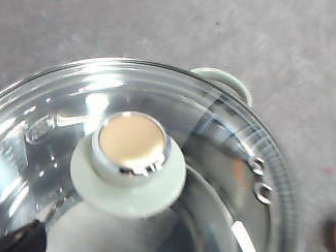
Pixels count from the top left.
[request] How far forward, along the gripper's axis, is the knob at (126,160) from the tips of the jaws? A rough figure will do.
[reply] approximately 13 centimeters
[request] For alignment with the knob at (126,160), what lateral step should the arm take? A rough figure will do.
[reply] 4 centimeters to the left
